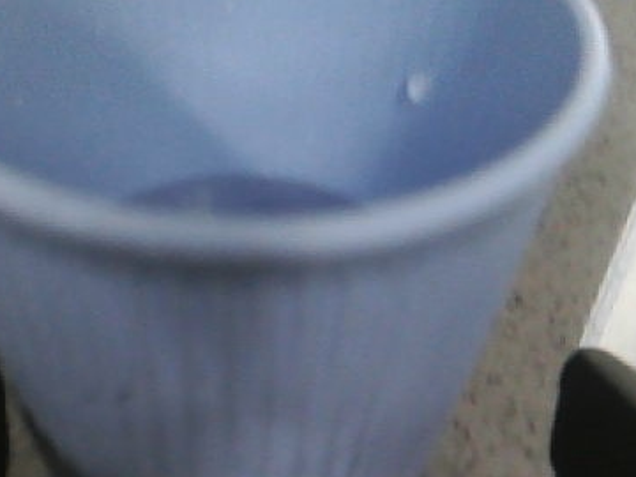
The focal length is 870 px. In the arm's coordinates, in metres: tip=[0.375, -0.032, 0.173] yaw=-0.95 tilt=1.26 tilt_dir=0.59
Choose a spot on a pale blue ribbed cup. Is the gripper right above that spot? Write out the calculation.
Pale blue ribbed cup: pixel (239, 121)
Spot straight below the gripper: below the picture
Offset right in the picture ≈ -0.012 m
Offset up in the picture ≈ 0.053 m
Picture right, in the arm's axes = (cos(yaw), sin(yaw)) = (cos(-0.95), sin(-0.95)) = (0.582, -0.813)
Picture up, in the arm's axes = (-sin(yaw), cos(yaw)) = (0.813, 0.582)
Move = offset right × picture right + offset up × picture up = -0.012 × (0.582, -0.813) + 0.053 × (0.813, 0.582) = (0.036, 0.041) m
New position = tip + move = (0.375, -0.032) + (0.036, 0.041) = (0.411, 0.009) m
Distance to move = √(0.036² + 0.041²) = 0.055 m
Lined up (within 0.02 m)? 0.055 ≥ 0.02, so no
